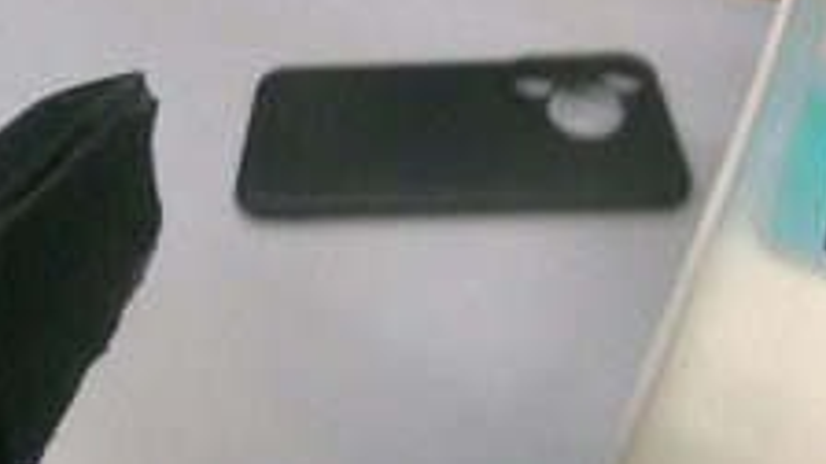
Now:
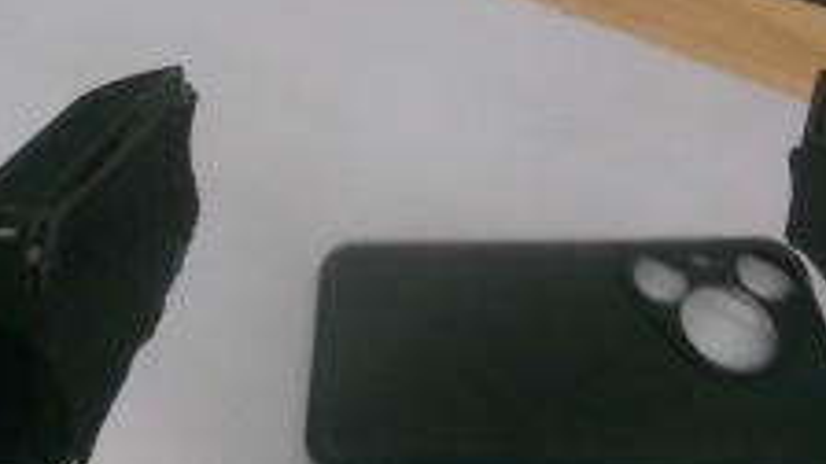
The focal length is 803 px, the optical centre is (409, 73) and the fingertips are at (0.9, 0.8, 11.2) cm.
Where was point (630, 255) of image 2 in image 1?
[512, 70]
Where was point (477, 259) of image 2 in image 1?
[387, 77]
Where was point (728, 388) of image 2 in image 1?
[580, 152]
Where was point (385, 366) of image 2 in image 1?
[304, 145]
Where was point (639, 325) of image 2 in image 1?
[514, 115]
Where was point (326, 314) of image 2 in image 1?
[258, 115]
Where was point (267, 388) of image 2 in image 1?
[210, 168]
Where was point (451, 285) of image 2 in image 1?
[364, 94]
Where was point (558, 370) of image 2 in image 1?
[445, 145]
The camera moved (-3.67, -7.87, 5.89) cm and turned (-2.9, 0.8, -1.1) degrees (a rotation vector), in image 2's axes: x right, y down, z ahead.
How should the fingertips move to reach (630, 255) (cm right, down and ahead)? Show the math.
In image 1: (512, 70)
Lens distortion: small
Without the rotation = (512, 70) rotated by (2.9, -0.8, 1.1) degrees = (501, 31)
Parallax in y = 31 - 255 = -224 px
Pixels from centre = 31 - 73 = -42 px
Depth = (focal length * move down - pixels from centre * move ahead) / parallax = (803 * (-7.87) - (-42) * 5.89) / (-224) = (-6319.61 - (-247.38)) / (-224) = -6072.23 / (-224) = 27.1 cm
Right of the camera = (x - centre x) * depth / focal length = (630 - 409) * 27.1 / 803 = 7.5 cm
Down from the camera = (y - centre y) * depth / focal length = (255 - 73) * 27.1 / 803 = 6.1 cm
Offset = (right, down, depth) - fingertips = (7.5, 6.1, 27.1) - (0.9, 0.8, 11.2) = (6.6, 5.3, 15.9) cm
Is that point where the fingertips would close? no
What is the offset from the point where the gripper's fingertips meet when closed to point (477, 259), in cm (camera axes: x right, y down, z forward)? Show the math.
In image 1: (387, 77)
Lens distortion: small
Without the rotation = (387, 77) rotated by (2.9, -0.8, 1.1) degrees = (376, 36)
Parallax in y = 36 - 259 = -223 px
Pixels from centre = 36 - 73 = -37 px
Depth = (focal length * move down - pixels from centre * move ahead) / parallax = (803 * (-7.87) - (-37) * 5.89) / (-223) = (-6319.61 - (-217.93)) / (-223) = -6101.68 / (-223) = 27.4 cm
Right of the camera = (x - centre x) * depth / focal length = (477 - 409) * 27.4 / 803 = 2.3 cm
Down from the camera = (y - centre y) * depth / focal length = (259 - 73) * 27.4 / 803 = 6.3 cm
Offset = (right, down, depth) - fingertips = (2.3, 6.3, 27.4) - (0.9, 0.8, 11.2) = (1.4, 5.5, 16.2) cm
Is that point where the fingertips would close? no
